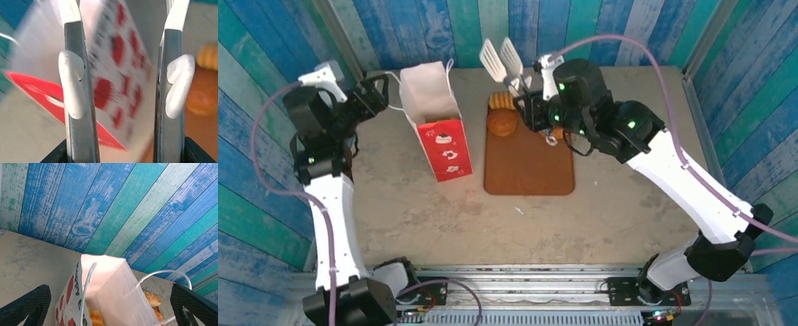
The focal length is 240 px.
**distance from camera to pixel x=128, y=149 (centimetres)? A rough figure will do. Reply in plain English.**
Roughly 49 cm from the viewpoint.

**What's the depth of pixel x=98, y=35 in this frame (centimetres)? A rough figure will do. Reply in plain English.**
32 cm, roughly.

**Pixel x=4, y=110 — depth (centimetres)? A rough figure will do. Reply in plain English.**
66 cm or so.

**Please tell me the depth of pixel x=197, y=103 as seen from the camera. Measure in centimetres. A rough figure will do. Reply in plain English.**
The depth is 44 cm.

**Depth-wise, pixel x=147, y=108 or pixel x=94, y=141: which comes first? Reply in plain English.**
Pixel x=94, y=141 is nearer.

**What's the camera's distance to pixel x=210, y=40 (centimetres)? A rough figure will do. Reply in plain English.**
Estimated at 55 cm.

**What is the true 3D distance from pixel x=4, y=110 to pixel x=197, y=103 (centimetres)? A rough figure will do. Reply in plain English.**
My estimate is 50 cm.

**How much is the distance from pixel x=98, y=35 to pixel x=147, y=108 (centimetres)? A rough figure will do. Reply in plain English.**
Roughly 25 cm in a straight line.

